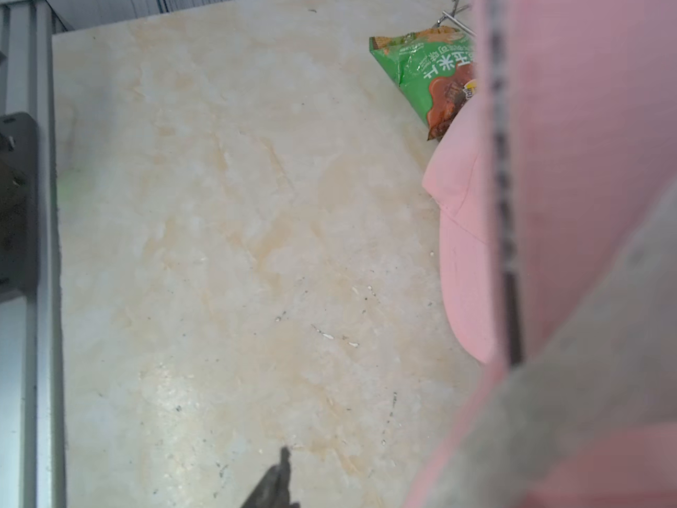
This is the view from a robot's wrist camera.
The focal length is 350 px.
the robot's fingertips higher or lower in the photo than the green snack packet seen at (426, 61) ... lower
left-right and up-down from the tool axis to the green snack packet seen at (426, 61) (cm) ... right 5.3, up 10.5
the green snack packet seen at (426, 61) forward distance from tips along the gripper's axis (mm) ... 332
